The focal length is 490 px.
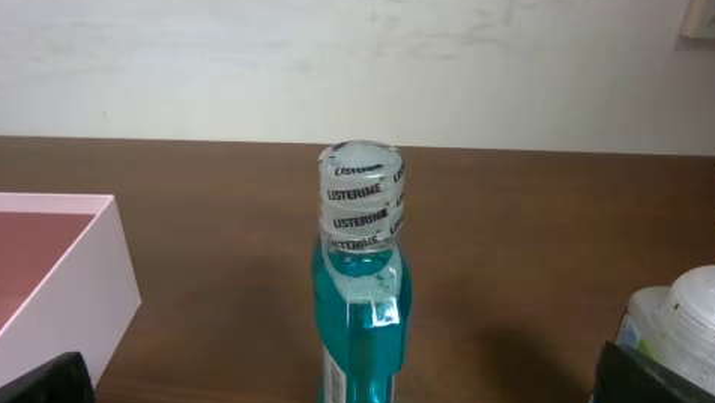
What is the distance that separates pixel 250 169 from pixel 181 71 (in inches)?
6.07

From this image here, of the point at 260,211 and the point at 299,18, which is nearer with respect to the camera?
the point at 260,211

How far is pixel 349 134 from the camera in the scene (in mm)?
620

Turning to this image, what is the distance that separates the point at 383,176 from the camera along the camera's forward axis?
16.8 centimetres

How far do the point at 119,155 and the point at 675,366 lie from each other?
1.898ft

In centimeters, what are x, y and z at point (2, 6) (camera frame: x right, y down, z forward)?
(-42.0, -23.0, 54.3)

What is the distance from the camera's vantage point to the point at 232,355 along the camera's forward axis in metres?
0.32

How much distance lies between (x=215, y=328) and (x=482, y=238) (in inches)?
9.70

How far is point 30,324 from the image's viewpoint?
0.736 feet

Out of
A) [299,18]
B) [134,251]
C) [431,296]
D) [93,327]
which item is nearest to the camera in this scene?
[93,327]

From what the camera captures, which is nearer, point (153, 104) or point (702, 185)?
point (702, 185)

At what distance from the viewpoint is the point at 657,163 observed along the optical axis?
0.60 meters

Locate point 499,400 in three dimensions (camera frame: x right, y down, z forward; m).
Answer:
(0.084, 0.119, 0.296)

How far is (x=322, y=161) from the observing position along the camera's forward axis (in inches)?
6.87

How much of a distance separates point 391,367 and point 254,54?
471mm

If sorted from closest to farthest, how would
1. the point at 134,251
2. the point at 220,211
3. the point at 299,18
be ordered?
1. the point at 134,251
2. the point at 220,211
3. the point at 299,18

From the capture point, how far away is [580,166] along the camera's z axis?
58.5cm

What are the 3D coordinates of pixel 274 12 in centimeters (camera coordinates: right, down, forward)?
(-9.5, -21.5, 54.8)

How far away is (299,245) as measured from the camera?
427mm

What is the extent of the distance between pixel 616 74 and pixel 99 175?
0.60 meters

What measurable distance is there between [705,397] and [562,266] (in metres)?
0.36

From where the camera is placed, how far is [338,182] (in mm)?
167
